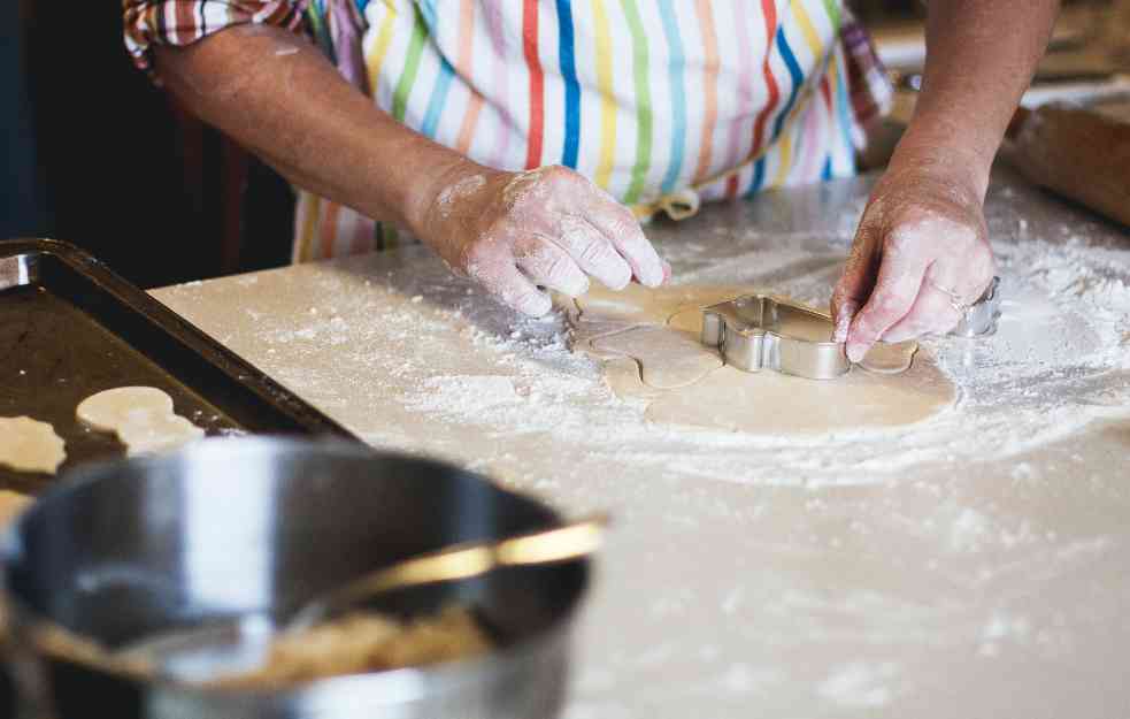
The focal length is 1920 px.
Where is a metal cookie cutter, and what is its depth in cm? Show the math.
Pixel: (806, 333)
Opposite edges: (702, 339), (999, 316)
Apparent size = sqrt((999 - 702)^2 + (339 - 316)^2) = 298 px
Actual size: about 17.1 cm
Depth = focal length * actual size / apparent size = 1920 * 17.1 / 298 = 110.2 cm
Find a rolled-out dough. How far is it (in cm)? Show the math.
Pixel: (733, 390)
Opposite edges: (575, 338), (940, 411)
Apparent size = sqrt((940 - 575)^2 + (411 - 338)^2) = 372 px
Actual size: about 20.8 cm
Depth = focal length * actual size / apparent size = 1920 * 20.8 / 372 = 107.4 cm
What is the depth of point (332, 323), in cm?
114.5
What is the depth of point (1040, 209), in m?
1.376
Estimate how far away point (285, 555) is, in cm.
80.5
